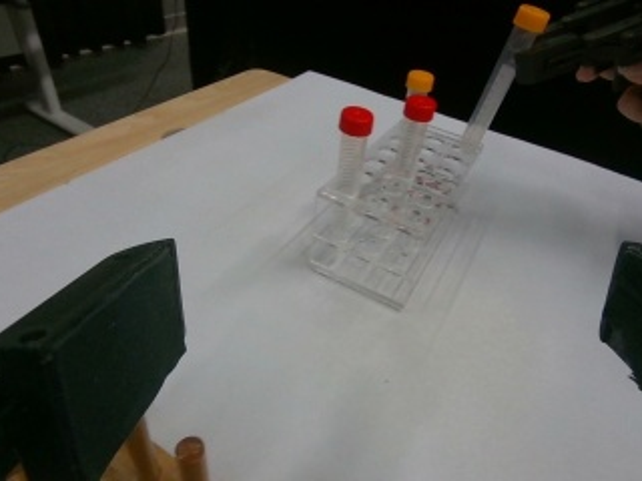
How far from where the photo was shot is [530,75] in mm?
294

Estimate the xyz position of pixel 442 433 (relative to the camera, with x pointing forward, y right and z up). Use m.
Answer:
(0.245, 0.070, -0.112)

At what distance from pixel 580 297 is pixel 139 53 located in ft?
8.327

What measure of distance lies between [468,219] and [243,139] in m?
0.254

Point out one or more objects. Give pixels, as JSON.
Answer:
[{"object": "clear rack", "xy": [388, 213]}]

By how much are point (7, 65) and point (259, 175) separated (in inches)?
82.24

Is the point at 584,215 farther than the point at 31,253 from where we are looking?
Yes

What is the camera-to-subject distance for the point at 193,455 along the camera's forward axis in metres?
0.157

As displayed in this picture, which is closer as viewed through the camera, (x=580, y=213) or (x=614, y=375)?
(x=614, y=375)

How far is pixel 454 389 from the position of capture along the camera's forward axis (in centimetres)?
26.8

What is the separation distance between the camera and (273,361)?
0.274 m

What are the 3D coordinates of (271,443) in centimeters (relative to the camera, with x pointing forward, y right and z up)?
(23.5, -2.6, -10.9)

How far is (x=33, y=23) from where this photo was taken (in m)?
1.480

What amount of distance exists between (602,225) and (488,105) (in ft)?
0.661

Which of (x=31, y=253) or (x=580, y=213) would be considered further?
(x=580, y=213)

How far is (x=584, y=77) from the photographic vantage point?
12.37 inches

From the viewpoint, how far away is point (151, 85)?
2038 mm

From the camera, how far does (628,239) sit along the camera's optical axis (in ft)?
1.342
